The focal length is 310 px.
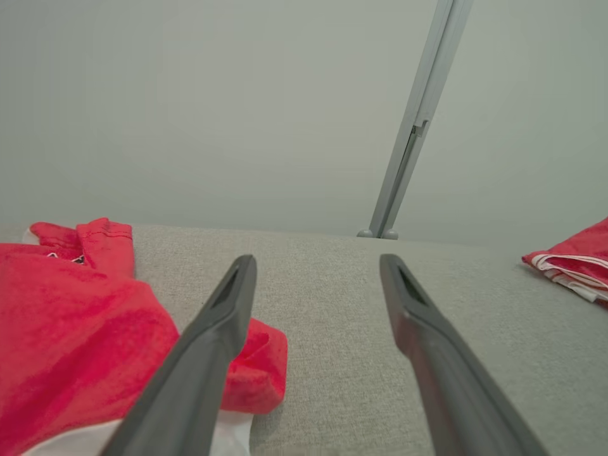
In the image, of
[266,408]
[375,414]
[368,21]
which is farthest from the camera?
[368,21]

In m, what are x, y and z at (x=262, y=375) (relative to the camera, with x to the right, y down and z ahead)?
(-0.018, 0.067, 0.144)

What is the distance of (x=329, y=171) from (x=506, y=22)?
458mm

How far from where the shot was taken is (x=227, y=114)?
559 mm

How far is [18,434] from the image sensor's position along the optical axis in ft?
0.371

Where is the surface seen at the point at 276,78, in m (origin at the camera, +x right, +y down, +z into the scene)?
(-0.048, -0.261, 0.546)

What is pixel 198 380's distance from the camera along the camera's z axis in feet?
0.216

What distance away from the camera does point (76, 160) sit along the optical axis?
0.550 meters

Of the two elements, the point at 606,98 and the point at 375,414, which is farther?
the point at 606,98

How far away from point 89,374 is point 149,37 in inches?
20.51

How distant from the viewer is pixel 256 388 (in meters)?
0.138

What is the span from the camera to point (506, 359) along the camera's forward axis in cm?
23.4

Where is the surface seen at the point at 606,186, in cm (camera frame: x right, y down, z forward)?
(83.3, -11.4, 78.2)

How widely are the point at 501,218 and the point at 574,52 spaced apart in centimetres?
40.8

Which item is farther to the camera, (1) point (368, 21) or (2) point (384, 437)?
(1) point (368, 21)

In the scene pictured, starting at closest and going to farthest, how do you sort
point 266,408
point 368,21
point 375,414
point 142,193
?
1. point 266,408
2. point 375,414
3. point 368,21
4. point 142,193

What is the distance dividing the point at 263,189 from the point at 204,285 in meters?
0.400

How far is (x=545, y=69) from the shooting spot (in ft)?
2.033

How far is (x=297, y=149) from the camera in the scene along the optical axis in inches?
24.24

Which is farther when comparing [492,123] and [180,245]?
[492,123]

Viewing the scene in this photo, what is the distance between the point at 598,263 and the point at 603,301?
0.152 ft

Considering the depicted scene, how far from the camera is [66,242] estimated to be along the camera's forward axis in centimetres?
23.9

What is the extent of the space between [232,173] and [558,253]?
542 millimetres
